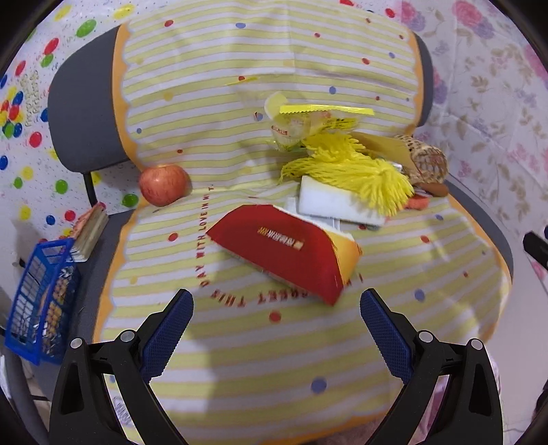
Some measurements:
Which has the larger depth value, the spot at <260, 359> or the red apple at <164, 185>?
the red apple

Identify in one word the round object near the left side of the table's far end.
Apple

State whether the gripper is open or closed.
It is open

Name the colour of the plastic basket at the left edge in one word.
Blue

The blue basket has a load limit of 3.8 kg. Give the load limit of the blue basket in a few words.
3.8 kg

